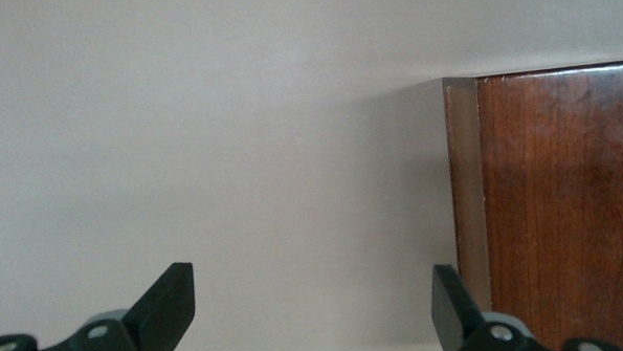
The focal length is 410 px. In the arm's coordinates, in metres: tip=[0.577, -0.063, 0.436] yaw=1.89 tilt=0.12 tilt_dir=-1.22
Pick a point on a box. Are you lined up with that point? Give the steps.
Box: at (576, 212)
Where the gripper would land: (366, 146)
Error right in the image: about 0.204 m
Error up in the image: about -0.036 m
Image right, in the arm's axes = (cos(yaw), sin(yaw)) = (cos(1.89), sin(1.89)) = (-0.314, 0.949)
Image up, in the arm's axes = (-sin(yaw), cos(yaw)) = (-0.949, -0.314)
Move = error right * image right + error up * image up = 0.204 * (-0.314, 0.949) + (-0.036) * (-0.949, -0.314) = (-0.030, 0.205) m
Goal = tip + move = (0.577, -0.063) + (-0.030, 0.205) = (0.547, 0.142) m
Distance to move = sqrt((-0.030)^2 + 0.205^2) = 0.207 m
Lined up (within 0.02 m)? 0.207 >= 0.02, so no
